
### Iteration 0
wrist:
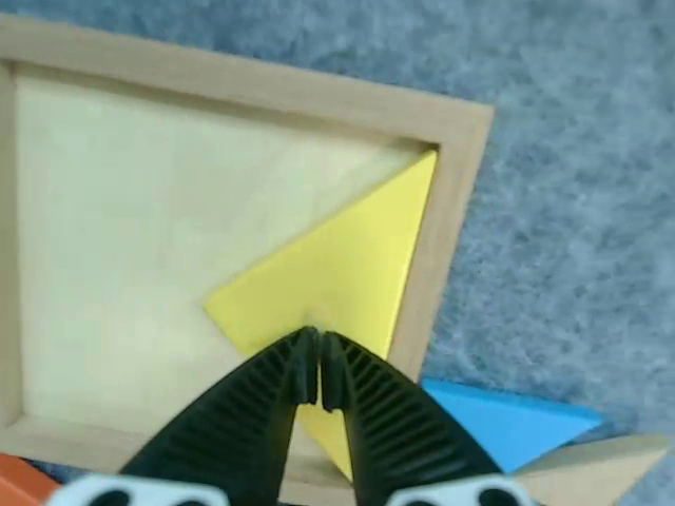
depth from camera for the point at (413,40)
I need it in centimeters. 11.0 cm

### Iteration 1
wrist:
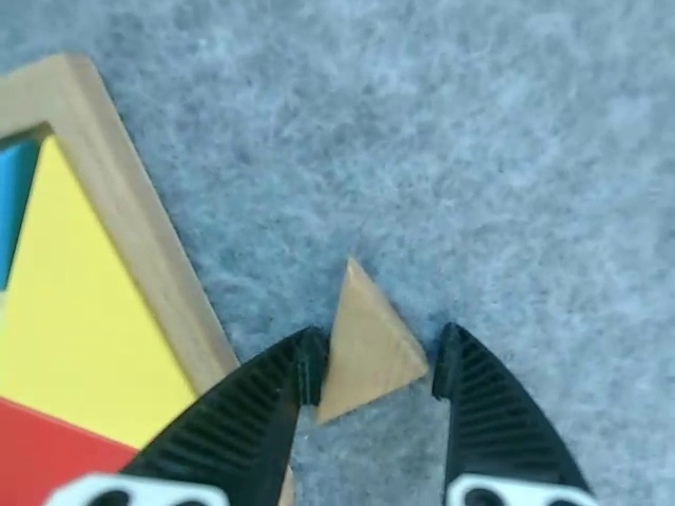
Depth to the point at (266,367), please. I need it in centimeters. 10.7 cm
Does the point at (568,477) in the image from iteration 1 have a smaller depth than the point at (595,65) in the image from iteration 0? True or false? true
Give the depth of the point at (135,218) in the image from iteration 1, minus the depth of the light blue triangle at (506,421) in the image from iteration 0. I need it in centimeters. -2.5 cm
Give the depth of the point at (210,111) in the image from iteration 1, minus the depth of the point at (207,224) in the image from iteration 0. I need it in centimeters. -2.1 cm
